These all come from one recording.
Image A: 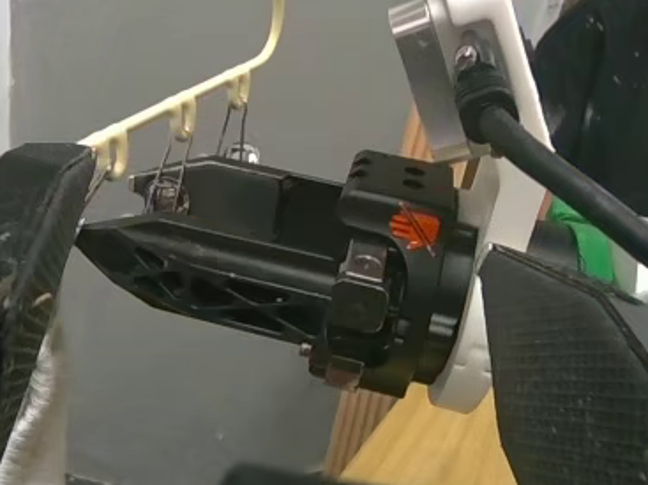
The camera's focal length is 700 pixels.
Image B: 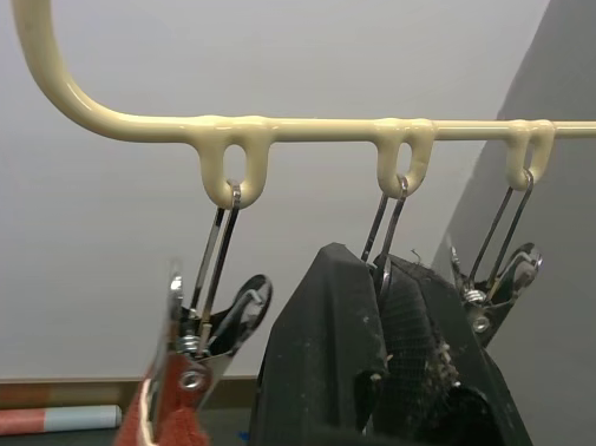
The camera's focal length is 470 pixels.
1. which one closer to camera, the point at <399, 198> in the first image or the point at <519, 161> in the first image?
The point at <519, 161> in the first image
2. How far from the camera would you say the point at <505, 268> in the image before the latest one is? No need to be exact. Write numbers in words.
One hundred eight millimetres
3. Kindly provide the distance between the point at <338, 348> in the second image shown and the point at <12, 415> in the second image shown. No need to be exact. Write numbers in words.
Eight hundred twenty-three millimetres
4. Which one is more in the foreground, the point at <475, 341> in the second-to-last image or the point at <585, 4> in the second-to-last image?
The point at <475, 341> in the second-to-last image
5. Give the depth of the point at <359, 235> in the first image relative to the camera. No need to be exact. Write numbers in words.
One hundred sixty-five millimetres
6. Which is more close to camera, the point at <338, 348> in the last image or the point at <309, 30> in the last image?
The point at <338, 348> in the last image
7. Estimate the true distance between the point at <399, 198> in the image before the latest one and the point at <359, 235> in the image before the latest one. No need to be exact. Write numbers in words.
Thirteen millimetres
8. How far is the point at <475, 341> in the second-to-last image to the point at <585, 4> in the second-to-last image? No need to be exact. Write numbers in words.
Eight hundred ninety-five millimetres
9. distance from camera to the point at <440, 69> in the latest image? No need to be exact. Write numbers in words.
Seven hundred thirty-eight millimetres
